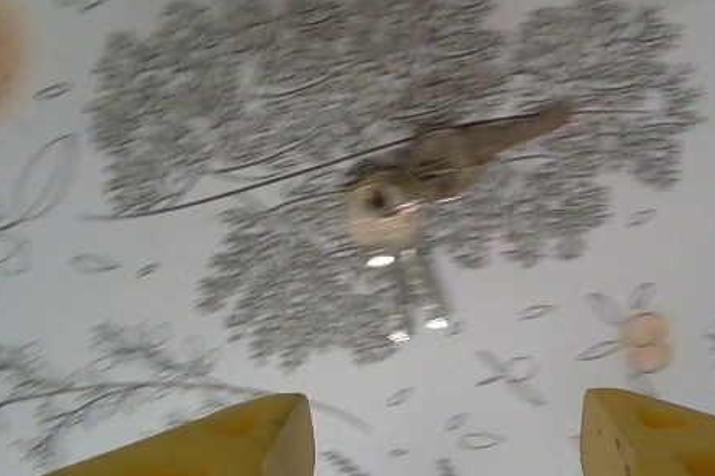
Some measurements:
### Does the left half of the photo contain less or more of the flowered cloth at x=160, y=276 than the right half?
more

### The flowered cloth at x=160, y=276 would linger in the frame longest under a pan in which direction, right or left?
left

